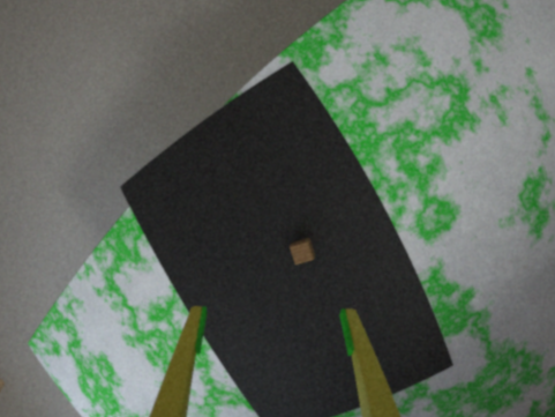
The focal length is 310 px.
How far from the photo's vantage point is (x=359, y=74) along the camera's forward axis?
0.323 meters

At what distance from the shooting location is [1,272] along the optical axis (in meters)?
1.402

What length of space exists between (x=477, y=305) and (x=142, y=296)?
1.453 feet

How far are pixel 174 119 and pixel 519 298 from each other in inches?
44.61

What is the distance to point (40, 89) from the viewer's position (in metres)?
1.219

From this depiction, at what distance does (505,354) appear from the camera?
1.015 feet

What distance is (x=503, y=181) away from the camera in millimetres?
300

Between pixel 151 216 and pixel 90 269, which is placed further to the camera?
pixel 90 269

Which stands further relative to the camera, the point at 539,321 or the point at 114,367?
the point at 114,367

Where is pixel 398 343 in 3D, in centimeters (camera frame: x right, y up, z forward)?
(15.0, -16.0, 33.6)

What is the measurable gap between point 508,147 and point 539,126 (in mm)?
61

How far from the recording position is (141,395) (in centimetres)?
42.0

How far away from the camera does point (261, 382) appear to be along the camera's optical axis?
0.374 m

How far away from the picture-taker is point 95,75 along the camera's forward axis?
114.5 cm

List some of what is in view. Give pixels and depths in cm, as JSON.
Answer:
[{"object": "cube", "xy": [302, 251], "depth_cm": 32.8}]

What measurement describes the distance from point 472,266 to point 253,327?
27.8cm

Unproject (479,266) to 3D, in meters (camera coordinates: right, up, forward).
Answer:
(0.240, -0.063, 0.313)
